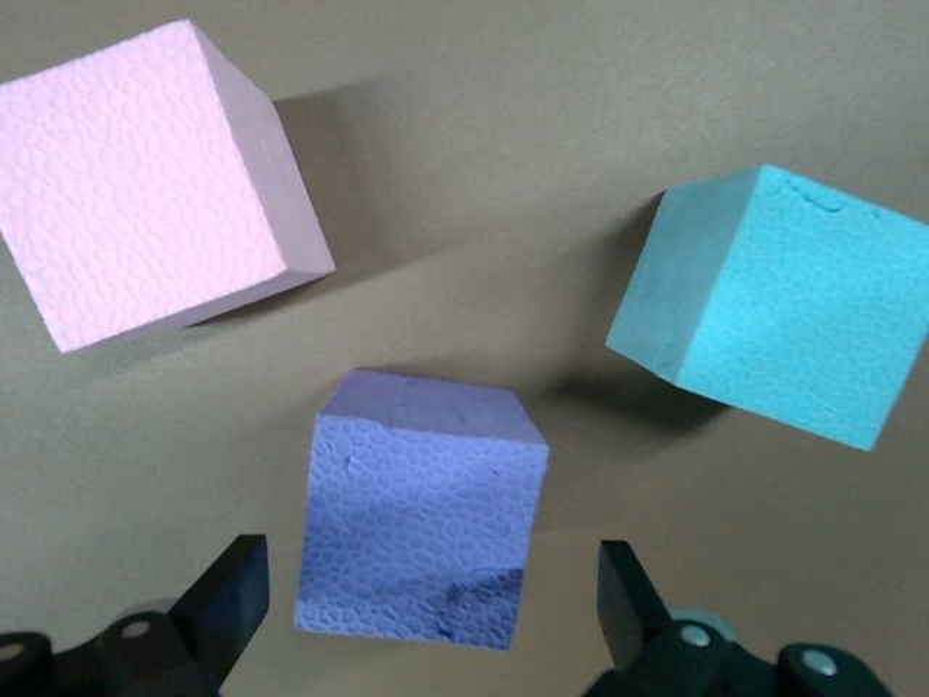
Query: Would the pink block seen at 147,182 have to shift left in the image to move horizontally toward the light blue block seen at 777,299?
Result: no
Query: Of the two sideways gaps around the pink block seen at 147,182, is the gap to the left border the larger one?
Result: no
Query: Which side of the light blue block seen at 777,299, left or right as the camera sees it, would you poke so that it slides closer to the purple block seen at 421,501?
Result: right
Query: If the photo is revealed on screen with a downward wipe, which of the purple block seen at 421,501 or the pink block seen at 147,182 shows up first?
Result: the pink block
